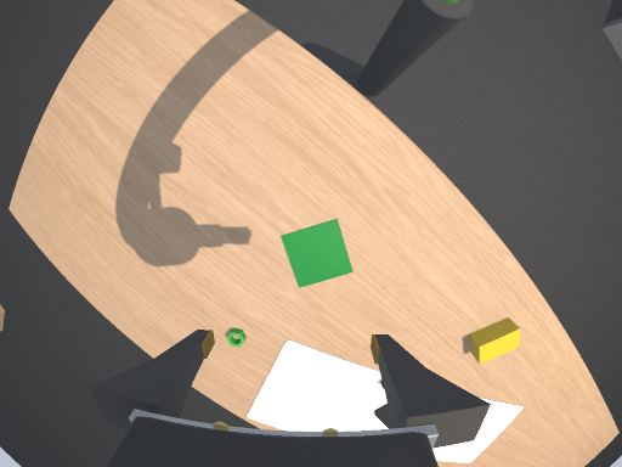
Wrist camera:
1. So how far away from us is the block near 495,341 in this picture?
[A] 0.418 m
[B] 0.214 m
[A] 0.418 m
2. How do the tile near 317,253 and the spot at 507,399 compare, which is closer to the camera?
[A] the tile near 317,253
[B] the spot at 507,399
[A] the tile near 317,253
3. Work out how far the nut near 235,341 is from the camera's viewpoint.
[A] 0.802 m
[B] 0.458 m
[B] 0.458 m
4. Find the depth of the spot at 156,223.
[A] 0.140 m
[B] 0.242 m
[C] 0.420 m
[C] 0.420 m
5. Say how far the nut near 235,341 is from the tile near 317,253.
[A] 0.693 m
[B] 0.366 m
[C] 1.312 m
[D] 0.193 m
[D] 0.193 m
6. Which object has the greater depth, the spot at 253,191 or the spot at 453,364?
[A] the spot at 253,191
[B] the spot at 453,364
[B] the spot at 453,364
7. Depth order question: does the spot at 78,338 come after the spot at 384,309 going away from the camera?
[A] No
[B] Yes
[B] Yes
8. What's the distance to the spot at 367,164 from the camera position?
[A] 0.399 m
[B] 0.600 m
[A] 0.399 m
